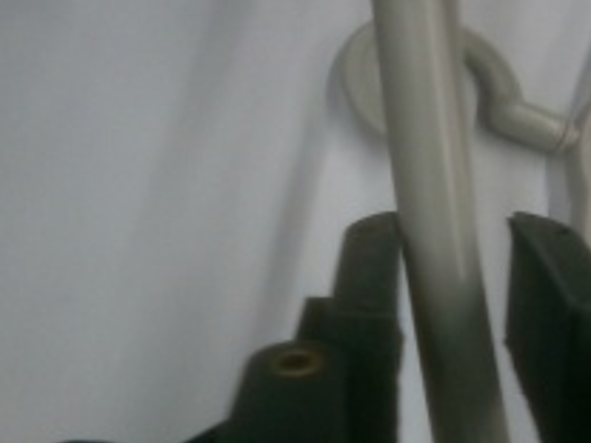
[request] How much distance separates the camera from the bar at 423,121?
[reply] 3.8 in.
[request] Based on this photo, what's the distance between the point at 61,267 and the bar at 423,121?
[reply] 4.8 in.
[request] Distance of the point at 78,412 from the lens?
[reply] 6.7 in.
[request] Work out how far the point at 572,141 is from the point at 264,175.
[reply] 4.1 in.
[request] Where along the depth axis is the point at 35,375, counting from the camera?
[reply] 6.7 in.
